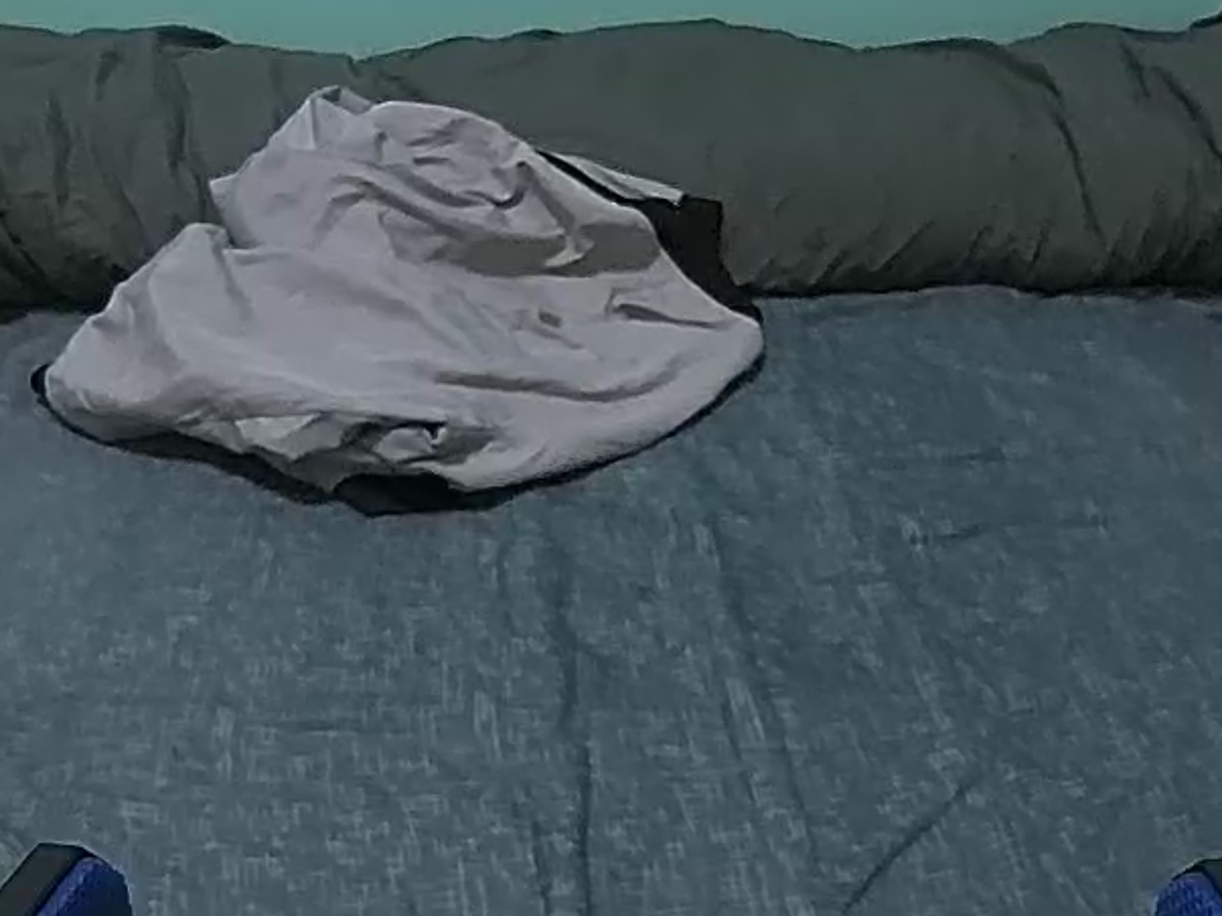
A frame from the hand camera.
If we cropped this photo down to only its left half, would the part of the crumpled pale grey garment at (414,302) still be in it? -> Yes
One statement says the crumpled pale grey garment at (414,302) is right of the image centre; another says it is left. Which should be rejected, the first or the second? -> The first
